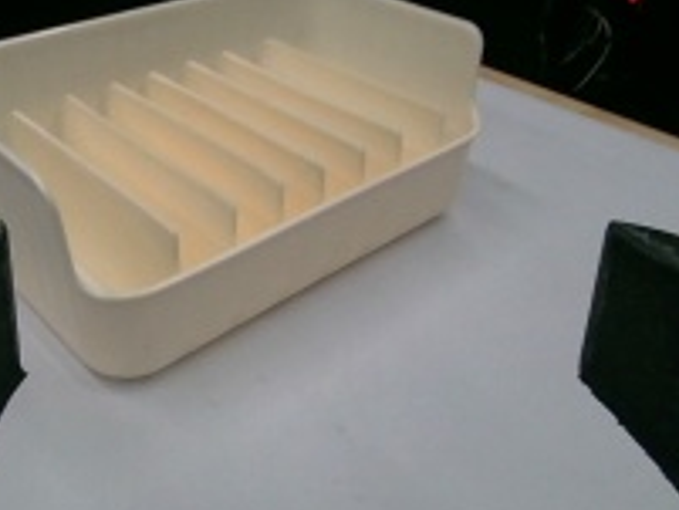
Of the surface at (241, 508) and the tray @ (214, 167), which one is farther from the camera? Between the tray @ (214, 167) and the surface at (241, 508), the greater distance from the camera belongs to the tray @ (214, 167).
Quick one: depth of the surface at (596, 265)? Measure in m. The camera sees the surface at (596, 265) at a depth of 0.371 metres.
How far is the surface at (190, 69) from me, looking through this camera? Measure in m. Seen from the camera, the surface at (190, 69) lies at a depth of 0.374 metres.
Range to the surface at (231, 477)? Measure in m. From where the picture was taken, the surface at (231, 477) is about 0.249 metres away.
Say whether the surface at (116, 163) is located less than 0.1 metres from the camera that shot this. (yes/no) no
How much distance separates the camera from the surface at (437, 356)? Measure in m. The surface at (437, 356) sits 0.307 metres from the camera.
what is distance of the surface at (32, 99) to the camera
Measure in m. The surface at (32, 99) lies at roughly 0.320 metres from the camera.
